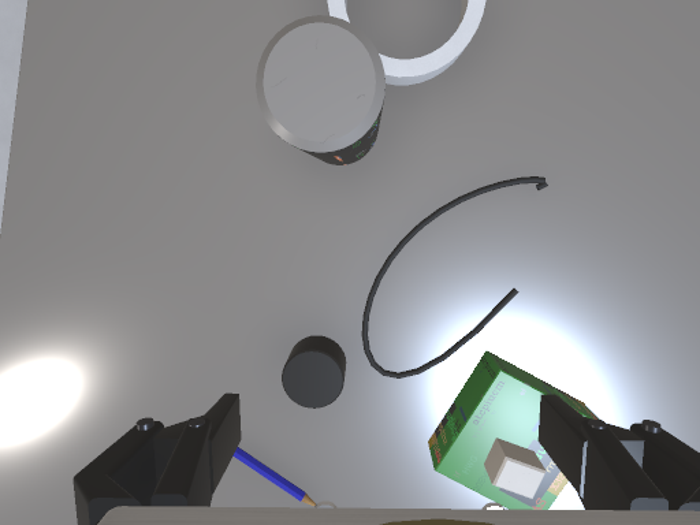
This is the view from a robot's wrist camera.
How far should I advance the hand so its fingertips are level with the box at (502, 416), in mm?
Around 141 mm.

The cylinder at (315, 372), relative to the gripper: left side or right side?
Left.

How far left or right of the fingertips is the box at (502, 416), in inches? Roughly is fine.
Right 3 in.

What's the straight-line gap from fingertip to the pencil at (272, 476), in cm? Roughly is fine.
Around 24 cm.

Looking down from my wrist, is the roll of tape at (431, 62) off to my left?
Nope.

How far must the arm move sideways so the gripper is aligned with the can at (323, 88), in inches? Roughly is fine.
Left 1 in.

